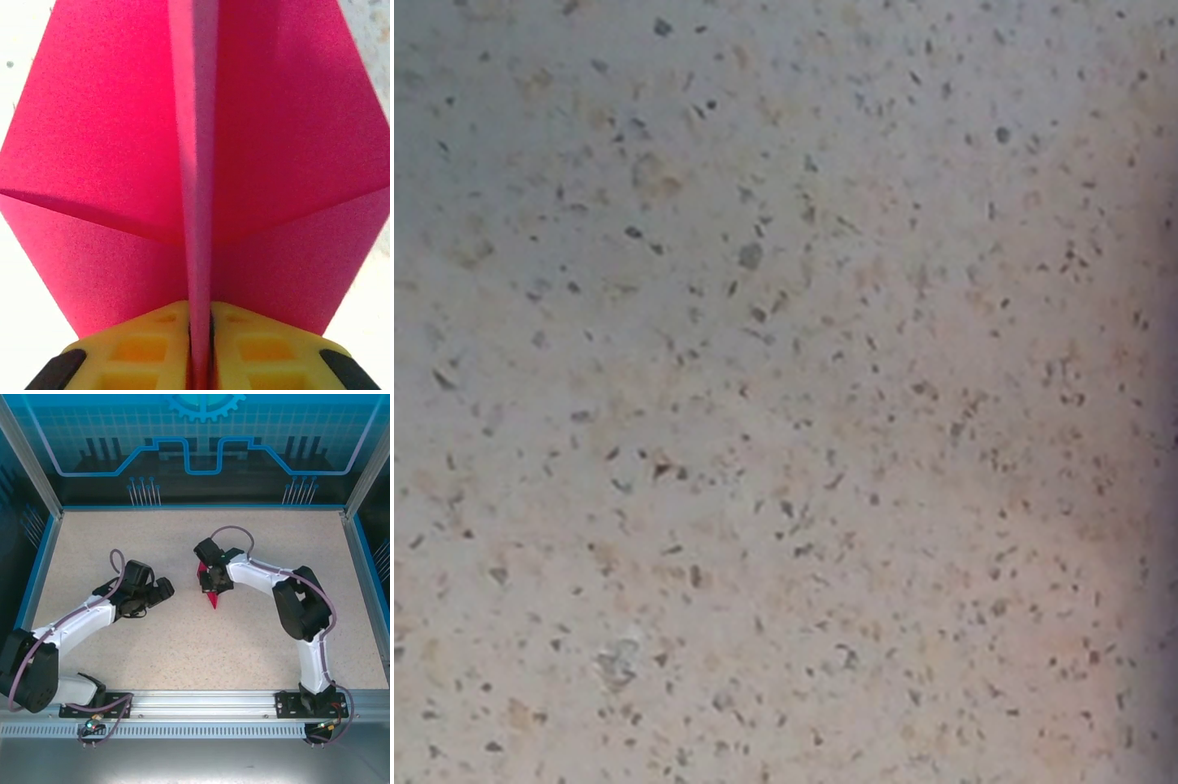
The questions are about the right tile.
Question: Checking: how far is point column 1081, row 318 from my camera right now?
Answer: 24.6 cm

Question: Checking: how far is point column 904, row 516 from my camera right now?
Answer: 21.7 cm

Question: Checking: how far is point column 992, row 247 from my camera right now?
Answer: 23.2 cm

Question: Checking: how far is point column 664, row 773 from my camera right now?
Answer: 18.6 cm

Question: Checking: how far is point column 593, row 36 from my camera right now?
Answer: 18.4 cm

Question: Checking: how far is point column 1061, row 685 from my camera right now?
Answer: 24.0 cm

Question: Could you estimate how far point column 1063, row 687 is from the camera?
Answer: 24.0 cm

